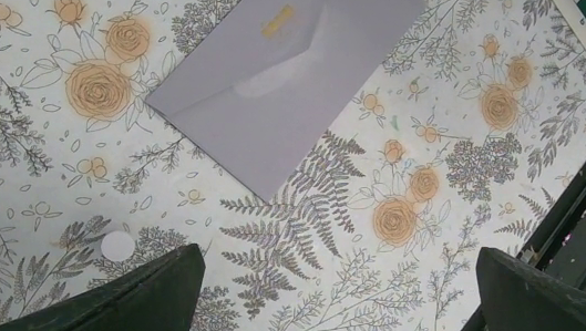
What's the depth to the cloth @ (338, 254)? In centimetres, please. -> 37.0 centimetres
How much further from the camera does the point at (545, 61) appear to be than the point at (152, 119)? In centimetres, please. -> 9.5 centimetres
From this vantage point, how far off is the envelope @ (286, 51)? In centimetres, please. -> 36.4 centimetres
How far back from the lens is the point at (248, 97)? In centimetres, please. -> 35.6 centimetres
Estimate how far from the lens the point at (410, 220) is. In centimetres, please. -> 38.8 centimetres
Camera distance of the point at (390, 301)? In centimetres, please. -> 37.8 centimetres
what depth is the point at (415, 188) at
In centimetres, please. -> 39.2 centimetres
